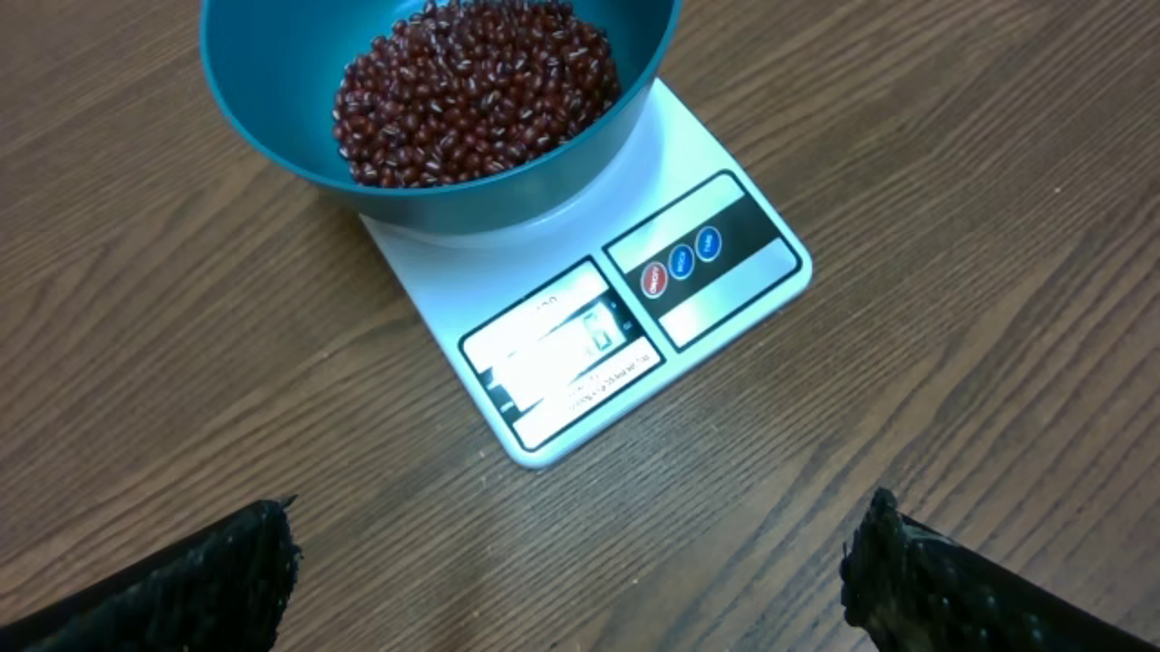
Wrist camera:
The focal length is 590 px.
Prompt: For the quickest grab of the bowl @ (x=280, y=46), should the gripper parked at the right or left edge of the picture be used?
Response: Left.

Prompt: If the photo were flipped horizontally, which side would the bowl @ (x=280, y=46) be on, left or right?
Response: Right.

